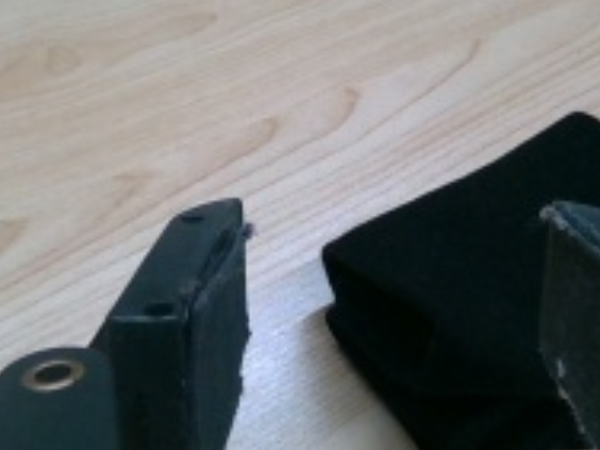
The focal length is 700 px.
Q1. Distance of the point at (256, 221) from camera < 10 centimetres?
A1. No

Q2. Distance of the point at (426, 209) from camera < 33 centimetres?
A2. Yes

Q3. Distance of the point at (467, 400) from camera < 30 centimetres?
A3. Yes

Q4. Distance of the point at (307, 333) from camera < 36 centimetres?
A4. Yes

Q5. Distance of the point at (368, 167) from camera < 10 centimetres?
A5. No

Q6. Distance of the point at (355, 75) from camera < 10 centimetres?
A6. No

